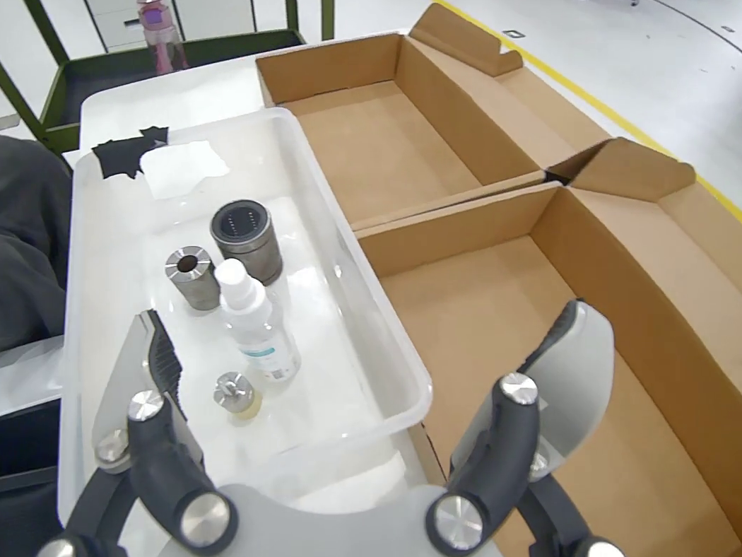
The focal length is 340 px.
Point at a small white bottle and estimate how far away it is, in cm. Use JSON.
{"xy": [256, 329], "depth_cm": 21.4}
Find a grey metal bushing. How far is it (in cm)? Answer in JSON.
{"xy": [191, 279], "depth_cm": 28.1}
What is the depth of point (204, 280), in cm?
29.1
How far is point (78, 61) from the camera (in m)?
0.860
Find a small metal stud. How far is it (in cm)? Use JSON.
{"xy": [233, 391], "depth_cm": 23.8}
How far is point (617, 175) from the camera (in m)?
0.326
